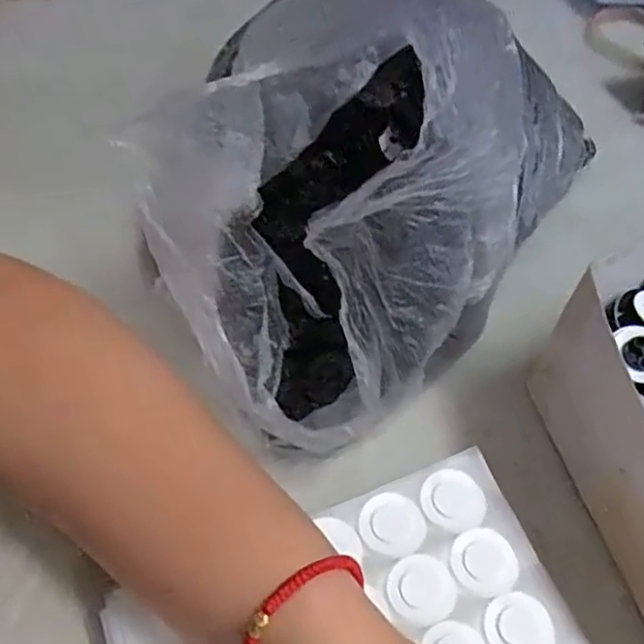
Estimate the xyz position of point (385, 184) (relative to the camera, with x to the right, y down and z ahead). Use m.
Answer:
(0.022, -0.047, 0.234)

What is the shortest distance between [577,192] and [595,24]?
7.81 inches

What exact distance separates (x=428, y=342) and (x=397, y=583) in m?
0.10

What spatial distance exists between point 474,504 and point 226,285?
0.479ft

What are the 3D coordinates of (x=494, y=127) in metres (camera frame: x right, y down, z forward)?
(0.065, -0.072, 0.254)

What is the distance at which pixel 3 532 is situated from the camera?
0.30 meters

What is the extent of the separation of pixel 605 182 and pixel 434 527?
1.061ft

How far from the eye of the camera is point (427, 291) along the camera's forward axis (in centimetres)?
27.9

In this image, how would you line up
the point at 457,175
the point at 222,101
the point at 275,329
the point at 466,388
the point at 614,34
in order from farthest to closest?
1. the point at 614,34
2. the point at 466,388
3. the point at 275,329
4. the point at 222,101
5. the point at 457,175

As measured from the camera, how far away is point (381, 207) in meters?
0.24

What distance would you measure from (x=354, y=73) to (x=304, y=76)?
1.08 inches

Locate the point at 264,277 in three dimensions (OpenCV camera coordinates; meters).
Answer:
(-0.025, -0.020, 0.311)

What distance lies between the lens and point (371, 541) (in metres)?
0.27

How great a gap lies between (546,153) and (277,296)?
0.622 feet

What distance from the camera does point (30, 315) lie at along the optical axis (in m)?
0.29

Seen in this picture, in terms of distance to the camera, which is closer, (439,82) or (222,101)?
(439,82)

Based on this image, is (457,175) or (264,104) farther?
(264,104)

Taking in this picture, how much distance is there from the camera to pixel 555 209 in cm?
43.7

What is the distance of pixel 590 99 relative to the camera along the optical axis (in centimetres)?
52.6

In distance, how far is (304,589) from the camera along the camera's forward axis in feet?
0.65

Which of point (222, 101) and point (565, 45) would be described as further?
point (565, 45)

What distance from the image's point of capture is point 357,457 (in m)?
0.33

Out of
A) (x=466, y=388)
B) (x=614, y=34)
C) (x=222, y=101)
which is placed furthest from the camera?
(x=614, y=34)
